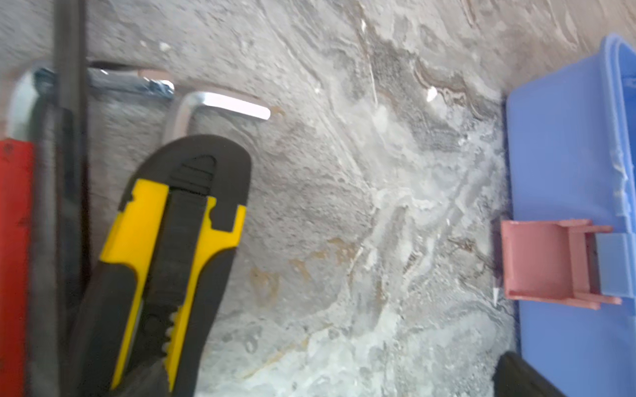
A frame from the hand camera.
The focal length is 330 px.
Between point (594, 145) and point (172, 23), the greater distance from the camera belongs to point (594, 145).
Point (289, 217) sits 16 cm from the camera.
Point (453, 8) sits 24 cm from the camera.
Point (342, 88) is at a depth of 18 cm.
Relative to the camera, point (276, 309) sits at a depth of 15 cm.
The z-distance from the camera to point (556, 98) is 22 cm.
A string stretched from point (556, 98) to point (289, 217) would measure 20 cm.
